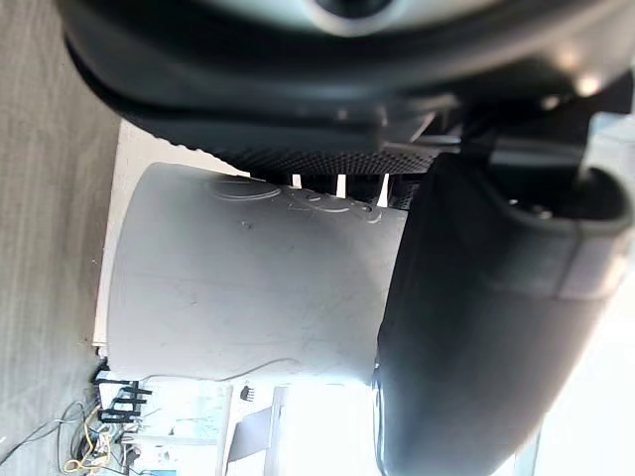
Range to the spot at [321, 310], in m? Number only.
0.083
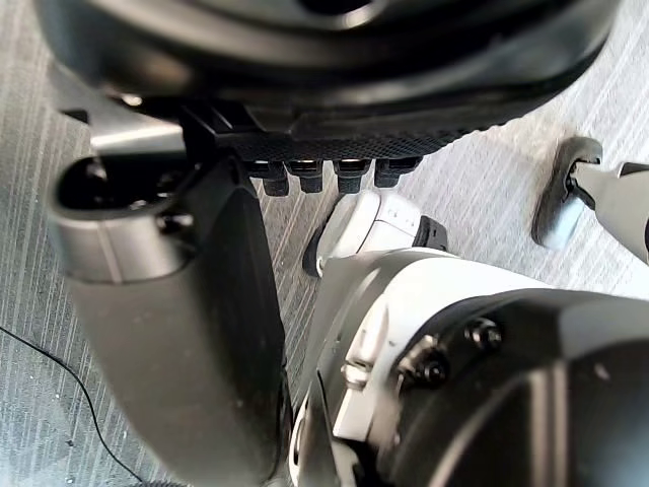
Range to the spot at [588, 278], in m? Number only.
0.574
